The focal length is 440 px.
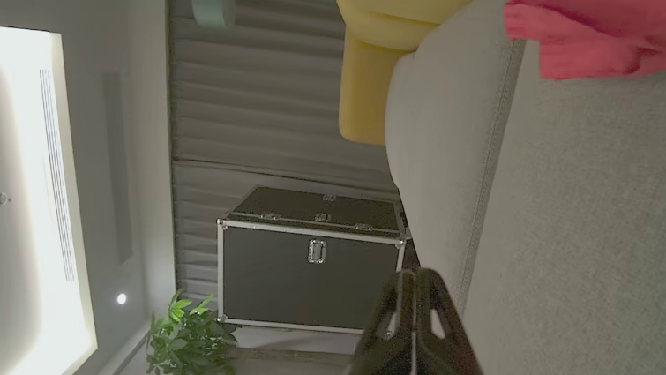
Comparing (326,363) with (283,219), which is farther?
(326,363)

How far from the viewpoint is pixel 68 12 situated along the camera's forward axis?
304.6 centimetres

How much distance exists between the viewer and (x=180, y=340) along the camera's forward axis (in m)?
3.33

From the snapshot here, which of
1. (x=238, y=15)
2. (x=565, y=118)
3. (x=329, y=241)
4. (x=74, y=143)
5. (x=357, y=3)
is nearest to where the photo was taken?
(x=565, y=118)

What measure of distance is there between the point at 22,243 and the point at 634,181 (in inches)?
139.98

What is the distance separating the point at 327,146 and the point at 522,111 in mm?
3463

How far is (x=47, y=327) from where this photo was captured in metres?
3.26

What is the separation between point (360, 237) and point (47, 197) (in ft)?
6.86

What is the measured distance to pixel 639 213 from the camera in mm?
166

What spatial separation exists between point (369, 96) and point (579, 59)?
8.782 ft

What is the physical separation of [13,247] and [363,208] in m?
2.23

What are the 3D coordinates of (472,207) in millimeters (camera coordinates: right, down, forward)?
(193, 26, 587)

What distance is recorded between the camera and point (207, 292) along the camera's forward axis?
424.1cm

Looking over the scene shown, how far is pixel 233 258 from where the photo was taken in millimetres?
2854

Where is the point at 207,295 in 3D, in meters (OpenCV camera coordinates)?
(-1.166, 1.020, 4.246)

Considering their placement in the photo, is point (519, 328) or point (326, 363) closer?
point (519, 328)

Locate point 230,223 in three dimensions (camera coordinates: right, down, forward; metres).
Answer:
(-0.613, 0.229, 2.799)

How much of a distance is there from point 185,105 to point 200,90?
0.582 ft

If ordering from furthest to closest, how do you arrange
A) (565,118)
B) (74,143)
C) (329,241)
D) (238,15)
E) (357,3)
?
(238,15) → (74,143) → (329,241) → (357,3) → (565,118)

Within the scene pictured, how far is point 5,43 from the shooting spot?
279.6cm

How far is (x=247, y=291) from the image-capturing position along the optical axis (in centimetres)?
290.3

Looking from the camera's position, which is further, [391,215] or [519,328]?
[391,215]

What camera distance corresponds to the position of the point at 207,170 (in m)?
3.95
